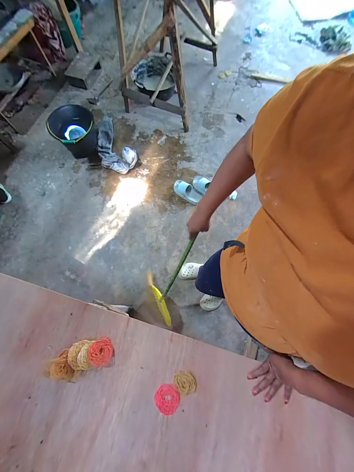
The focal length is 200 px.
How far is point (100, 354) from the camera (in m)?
0.545
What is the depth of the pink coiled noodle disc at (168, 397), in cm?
53.3
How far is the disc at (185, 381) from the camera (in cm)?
54.6
